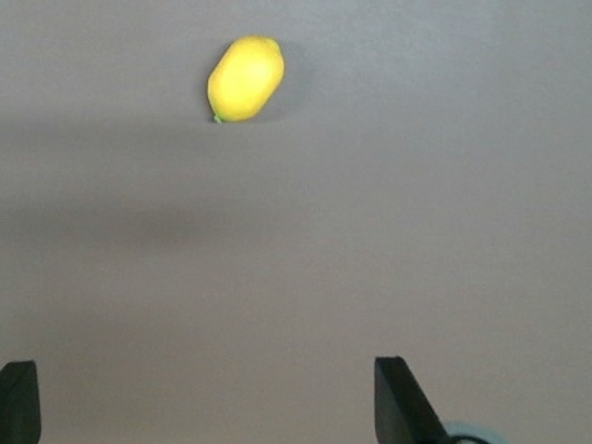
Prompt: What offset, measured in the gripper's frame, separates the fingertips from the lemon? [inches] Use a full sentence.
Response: The move that takes the tool tip to the lemon, in its own frame, is 0.6 inches right, 3.6 inches up and 14.2 inches forward.

